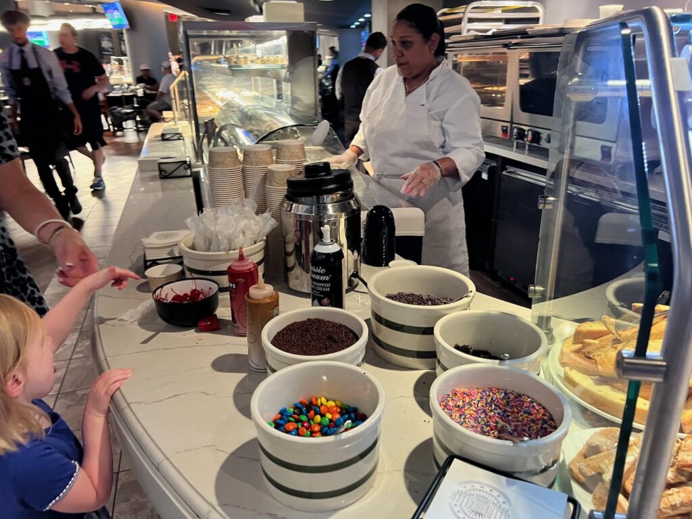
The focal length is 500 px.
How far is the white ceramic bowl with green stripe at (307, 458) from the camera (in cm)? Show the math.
Edges: (317, 361), (317, 512)
Physical span ≈ 21.5 cm
Apparent span = 512 - 361 = 151 px
Distance = focal length · physical span / apparent span = 500 · 21.5 / 151 = 71.2 cm
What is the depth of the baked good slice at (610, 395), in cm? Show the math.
Edges: (564, 378), (647, 413)
Physical span ≈ 14.2 cm
Apparent span = √((647 - 564)² + (413 - 378)²) = 90 px
Distance = focal length · physical span / apparent span = 500 · 14.2 / 90 = 78.9 cm
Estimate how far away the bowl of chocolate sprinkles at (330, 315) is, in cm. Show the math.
Edges: (262, 343), (368, 333)
Physical span ≈ 21.2 cm
Apparent span = √((368 - 262)² + (343 - 333)²) = 106 px
Distance = focal length · physical span / apparent span = 500 · 21.2 / 106 = 100.0 cm
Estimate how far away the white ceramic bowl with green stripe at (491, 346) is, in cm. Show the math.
Edges: (434, 343), (547, 343)
Physical span ≈ 22.7 cm
Apparent span = 547 - 434 = 113 px
Distance = focal length · physical span / apparent span = 500 · 22.7 / 113 = 100.4 cm
